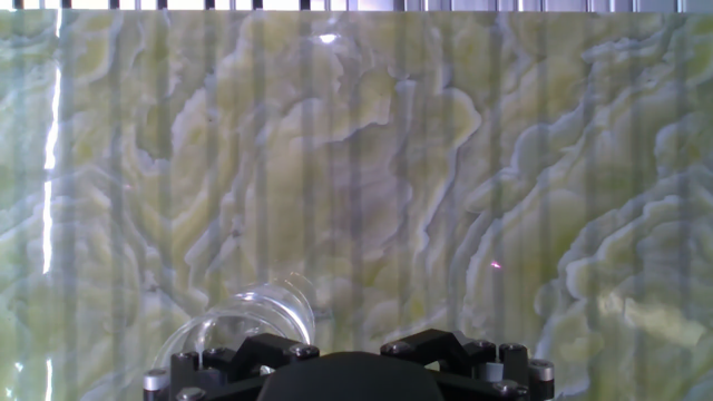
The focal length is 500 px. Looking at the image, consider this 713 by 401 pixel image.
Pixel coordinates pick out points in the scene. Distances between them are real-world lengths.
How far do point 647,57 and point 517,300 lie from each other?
9.28 inches

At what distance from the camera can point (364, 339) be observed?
16.85 inches

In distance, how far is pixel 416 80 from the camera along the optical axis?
0.43 metres

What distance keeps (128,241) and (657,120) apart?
46.0 cm

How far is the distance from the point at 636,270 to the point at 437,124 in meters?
0.21

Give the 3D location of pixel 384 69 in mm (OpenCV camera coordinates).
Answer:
(21, -108, 429)

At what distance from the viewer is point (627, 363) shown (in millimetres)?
432

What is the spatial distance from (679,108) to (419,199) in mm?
236

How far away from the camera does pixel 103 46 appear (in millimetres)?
425

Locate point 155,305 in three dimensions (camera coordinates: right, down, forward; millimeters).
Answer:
(-172, 92, 425)

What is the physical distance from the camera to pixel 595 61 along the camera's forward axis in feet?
1.42

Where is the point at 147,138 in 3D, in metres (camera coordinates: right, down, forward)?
(-0.178, -0.048, 0.425)

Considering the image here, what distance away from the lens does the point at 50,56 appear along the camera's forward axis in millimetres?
424

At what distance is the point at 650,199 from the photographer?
432 millimetres

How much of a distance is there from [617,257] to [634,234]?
0.97 inches

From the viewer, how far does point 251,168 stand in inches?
16.80

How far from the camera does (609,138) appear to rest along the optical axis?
43.2 centimetres

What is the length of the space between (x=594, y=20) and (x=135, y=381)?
0.49 m
